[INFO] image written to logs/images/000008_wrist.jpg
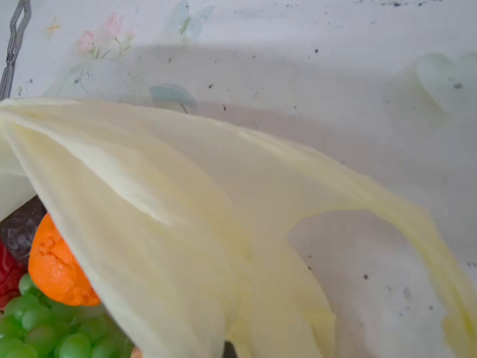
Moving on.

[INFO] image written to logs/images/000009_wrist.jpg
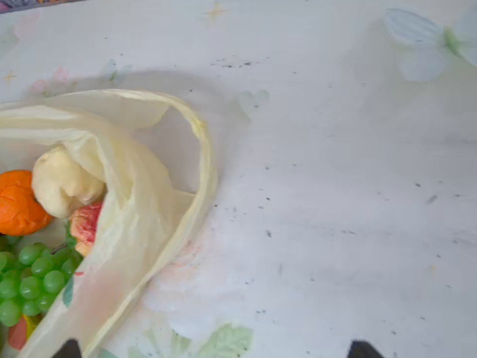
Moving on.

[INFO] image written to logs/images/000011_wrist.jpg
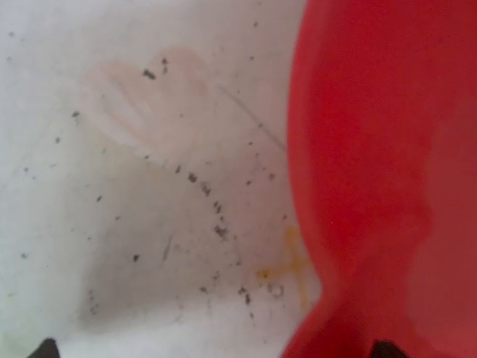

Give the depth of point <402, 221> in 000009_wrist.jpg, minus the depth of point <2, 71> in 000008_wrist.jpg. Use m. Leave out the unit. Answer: -0.11
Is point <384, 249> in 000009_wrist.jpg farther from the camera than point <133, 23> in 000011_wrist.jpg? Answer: Yes.
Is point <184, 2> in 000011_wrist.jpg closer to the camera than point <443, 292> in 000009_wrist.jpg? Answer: Yes.
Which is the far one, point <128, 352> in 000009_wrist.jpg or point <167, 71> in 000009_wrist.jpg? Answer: point <167, 71> in 000009_wrist.jpg
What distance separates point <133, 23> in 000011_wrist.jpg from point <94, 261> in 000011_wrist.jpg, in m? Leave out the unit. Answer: 0.07
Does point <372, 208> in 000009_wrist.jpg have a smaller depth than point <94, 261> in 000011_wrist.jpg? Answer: No.
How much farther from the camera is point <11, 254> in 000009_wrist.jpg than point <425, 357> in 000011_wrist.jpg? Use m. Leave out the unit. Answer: 0.22
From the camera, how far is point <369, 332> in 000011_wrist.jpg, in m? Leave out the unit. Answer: 0.10
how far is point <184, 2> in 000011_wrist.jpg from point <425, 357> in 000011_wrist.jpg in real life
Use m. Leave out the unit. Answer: 0.13
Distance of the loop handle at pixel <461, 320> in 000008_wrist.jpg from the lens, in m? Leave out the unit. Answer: 0.16
